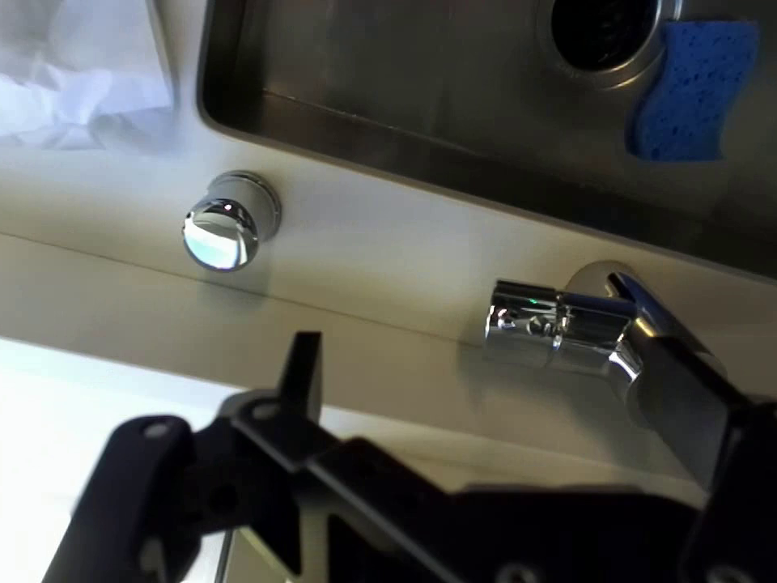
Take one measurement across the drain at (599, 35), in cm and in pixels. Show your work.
Physical size ≈ 8.0 cm
Edge pixels: (552, 35), (648, 35)
Size in pixels = 648 − 552 = 96 px
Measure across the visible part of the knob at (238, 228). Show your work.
Physical size ≈ 3.7 cm
Edge pixels: (204, 198), (258, 246)
Size in pixels = √((258 − 204)² + (246 − 198)²) = 72 px
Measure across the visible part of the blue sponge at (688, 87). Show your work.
Physical size ≈ 6.5 cm
Edge pixels: (659, 78), (733, 101)
Size in pixels = √((733 − 659)² + (101 − 78)²) = 77 px
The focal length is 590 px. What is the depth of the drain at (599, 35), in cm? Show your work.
Depth = focal length × physical size ÷ size in pixels = 590 × 8.0 ÷ 96 = 49.2 cm
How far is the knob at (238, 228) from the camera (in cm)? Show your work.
Depth = focal length × physical size ÷ size in pixels = 590 × 3.7 ÷ 72 = 30.3 cm
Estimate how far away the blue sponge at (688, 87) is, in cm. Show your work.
Depth = focal length × physical size ÷ size in pixels = 590 × 6.5 ÷ 77 = 49.8 cm
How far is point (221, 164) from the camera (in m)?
0.351
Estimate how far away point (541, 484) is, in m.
0.337
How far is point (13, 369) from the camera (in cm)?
29.7
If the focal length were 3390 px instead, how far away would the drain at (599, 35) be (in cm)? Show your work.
Depth = focal length × physical size ÷ size in pixels = 3390 × 8.0 ÷ 96 = 282.5 cm
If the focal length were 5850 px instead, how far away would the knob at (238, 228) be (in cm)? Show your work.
Depth = focal length × physical size ÷ size in pixels = 5850 × 3.7 ÷ 72 = 300.6 cm
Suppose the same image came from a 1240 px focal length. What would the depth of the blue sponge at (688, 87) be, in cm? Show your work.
Depth = focal length × physical size ÷ size in pixels = 1240 × 6.5 ÷ 77 = 104.7 cm
